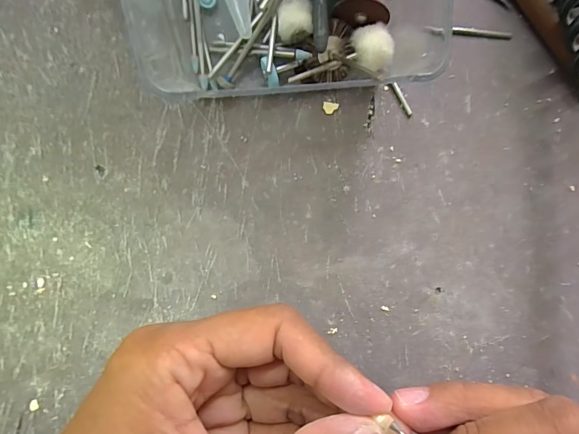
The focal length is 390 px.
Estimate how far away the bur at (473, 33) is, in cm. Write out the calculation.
Edges: (424, 29), (512, 36)
Real span ≈ 4.3 cm
Span in pixels = √((512 − 424)² + (36 − 29)²) = 88 px
Distance = focal length × real span / span in pixels = 390 × 4.3 / 88 = 19.1 cm
